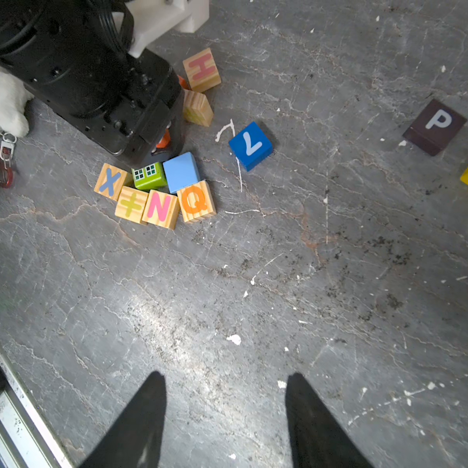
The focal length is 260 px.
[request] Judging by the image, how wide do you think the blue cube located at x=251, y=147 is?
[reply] Approximately 3.1 cm
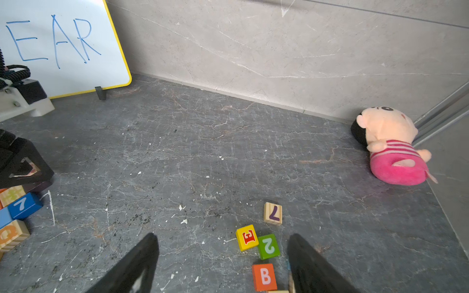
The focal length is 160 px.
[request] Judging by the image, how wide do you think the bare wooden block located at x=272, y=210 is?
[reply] Approximately 3.3 cm
